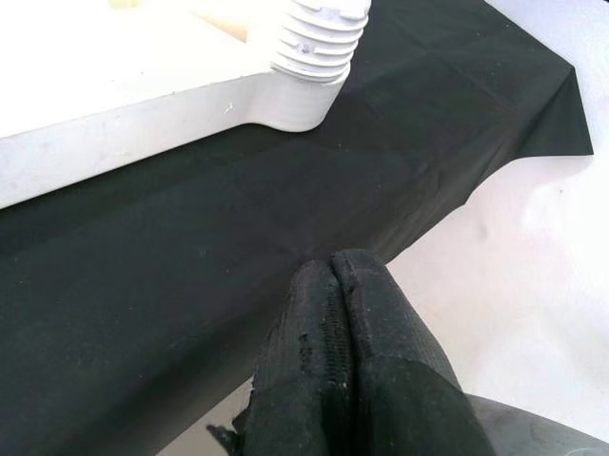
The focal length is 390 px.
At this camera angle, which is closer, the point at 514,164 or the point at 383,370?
the point at 383,370

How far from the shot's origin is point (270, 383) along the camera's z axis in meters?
0.06

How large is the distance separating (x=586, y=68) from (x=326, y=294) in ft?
1.85

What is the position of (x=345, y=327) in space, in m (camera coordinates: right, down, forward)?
(0.008, 0.017, 0.069)

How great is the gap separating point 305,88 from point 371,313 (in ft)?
0.59

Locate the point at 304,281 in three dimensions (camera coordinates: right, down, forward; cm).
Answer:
(0.1, 1.1, 8.1)

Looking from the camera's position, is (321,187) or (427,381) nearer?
(427,381)

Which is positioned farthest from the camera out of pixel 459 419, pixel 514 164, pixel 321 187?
pixel 514 164

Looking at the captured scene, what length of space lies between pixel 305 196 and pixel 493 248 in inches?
19.28

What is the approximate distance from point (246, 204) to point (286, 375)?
156 millimetres

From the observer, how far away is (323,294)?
0.07 meters

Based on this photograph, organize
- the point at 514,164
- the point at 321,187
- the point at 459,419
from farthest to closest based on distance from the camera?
1. the point at 514,164
2. the point at 321,187
3. the point at 459,419

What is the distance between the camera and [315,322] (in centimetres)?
6.8

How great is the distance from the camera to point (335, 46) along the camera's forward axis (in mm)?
201

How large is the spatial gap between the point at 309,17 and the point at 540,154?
1.399 ft

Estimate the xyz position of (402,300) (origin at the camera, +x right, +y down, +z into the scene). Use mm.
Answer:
(19, 13, 73)

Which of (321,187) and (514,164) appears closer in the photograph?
(321,187)

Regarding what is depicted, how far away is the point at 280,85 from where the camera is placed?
0.21m

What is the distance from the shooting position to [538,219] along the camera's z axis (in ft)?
1.80

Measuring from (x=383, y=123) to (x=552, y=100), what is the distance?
0.30 meters

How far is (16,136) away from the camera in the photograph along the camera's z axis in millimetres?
142

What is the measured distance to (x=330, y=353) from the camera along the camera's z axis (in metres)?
0.06

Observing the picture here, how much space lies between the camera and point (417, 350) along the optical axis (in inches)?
2.42
